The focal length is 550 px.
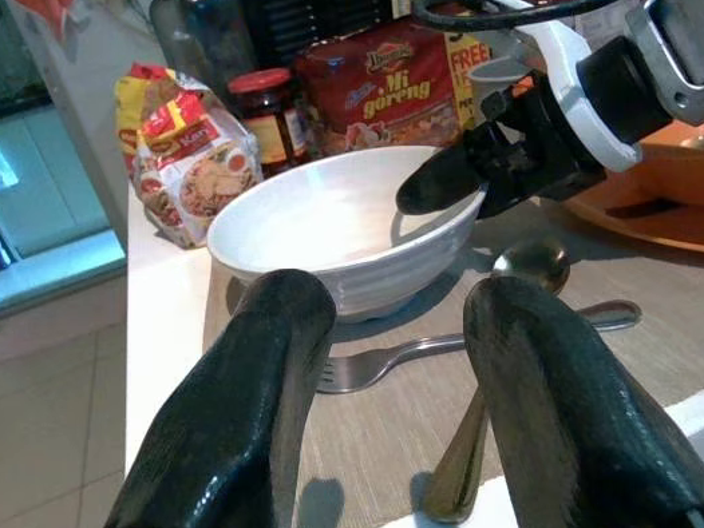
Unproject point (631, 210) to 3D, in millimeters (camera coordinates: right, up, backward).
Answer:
(178, 34, -343)

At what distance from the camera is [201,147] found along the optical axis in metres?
0.46

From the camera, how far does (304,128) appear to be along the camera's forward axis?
21.65 inches

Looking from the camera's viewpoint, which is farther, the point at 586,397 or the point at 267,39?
the point at 267,39

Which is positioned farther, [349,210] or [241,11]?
[241,11]

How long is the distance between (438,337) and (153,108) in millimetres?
310

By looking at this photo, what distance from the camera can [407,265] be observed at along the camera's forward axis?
10.75 inches

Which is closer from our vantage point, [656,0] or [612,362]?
[612,362]

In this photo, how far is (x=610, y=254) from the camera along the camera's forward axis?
31.7 centimetres

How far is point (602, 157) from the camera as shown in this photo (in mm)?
246

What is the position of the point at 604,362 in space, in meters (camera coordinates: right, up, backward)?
(0.032, -0.012, -0.068)

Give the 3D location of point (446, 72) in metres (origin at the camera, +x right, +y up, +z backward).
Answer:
(0.091, 0.185, -0.517)

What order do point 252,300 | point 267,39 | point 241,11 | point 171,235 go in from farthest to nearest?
point 267,39
point 241,11
point 171,235
point 252,300

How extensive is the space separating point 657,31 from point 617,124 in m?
0.04

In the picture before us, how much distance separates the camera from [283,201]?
376 millimetres

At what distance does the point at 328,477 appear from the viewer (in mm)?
227

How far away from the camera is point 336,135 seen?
513mm

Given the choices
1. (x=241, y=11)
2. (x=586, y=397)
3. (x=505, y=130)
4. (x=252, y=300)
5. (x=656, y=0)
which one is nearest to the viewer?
(x=586, y=397)

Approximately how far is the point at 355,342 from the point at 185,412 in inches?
9.40

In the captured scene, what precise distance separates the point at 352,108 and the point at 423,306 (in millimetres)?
255

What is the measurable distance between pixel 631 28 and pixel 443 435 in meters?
0.19

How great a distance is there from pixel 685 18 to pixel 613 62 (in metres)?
0.03

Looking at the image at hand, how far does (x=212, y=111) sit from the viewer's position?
0.47 m
